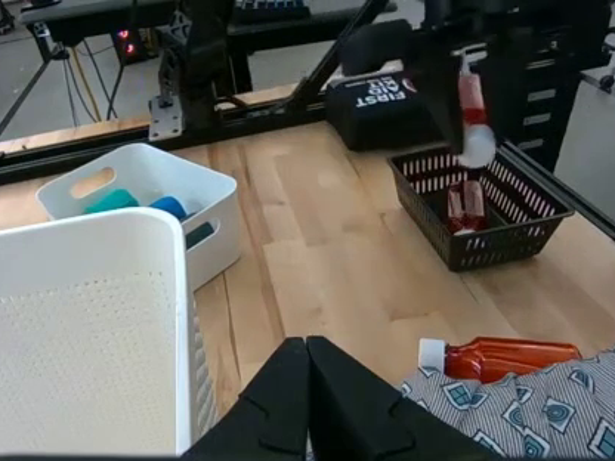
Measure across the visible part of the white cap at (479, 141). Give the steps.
Actual span ≈ 3.3 cm
Edge pixels: (474, 167), (484, 124)
Apparent span = sqrt((484 - 474)^2 + (167 - 124)^2) = 44 px
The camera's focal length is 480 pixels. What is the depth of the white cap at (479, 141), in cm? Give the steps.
Depth = focal length * actual span / apparent span = 480 * 3.3 / 44 = 36.0 cm
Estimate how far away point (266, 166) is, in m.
0.66
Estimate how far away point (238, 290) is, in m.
0.46
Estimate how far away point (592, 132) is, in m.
2.45
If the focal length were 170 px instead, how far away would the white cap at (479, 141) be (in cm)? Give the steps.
Depth = focal length * actual span / apparent span = 170 * 3.3 / 44 = 12.8 cm
